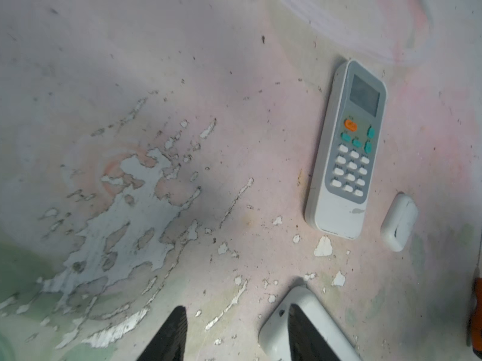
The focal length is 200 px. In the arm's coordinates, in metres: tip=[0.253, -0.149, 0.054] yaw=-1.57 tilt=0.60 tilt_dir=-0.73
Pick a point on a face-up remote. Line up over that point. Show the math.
Face-up remote: at (354, 115)
Going straight down, the gripper lands at: (203, 275)
Gap right in the image ≈ 0.123 m
Gap up in the image ≈ 0.111 m
Image right, in the arm's axes = (cos(yaw), sin(yaw)) = (cos(-1.57), sin(-1.57)) = (0.001, -1.000)
Image up, in the arm's axes = (-sin(yaw), cos(yaw)) = (1.000, 0.001)
Move = gap right * image right + gap up * image up = 0.123 * (0.001, -1.000) + 0.111 * (1.000, 0.001) = (0.111, -0.123) m
Goal = tip + move = (0.253, -0.149) + (0.111, -0.123) = (0.364, -0.272) m
Length of the move = sqrt(0.111^2 + (-0.123)^2) = 0.166 m
Lined up already (within 0.02 m)? 0.166 >= 0.02, so no
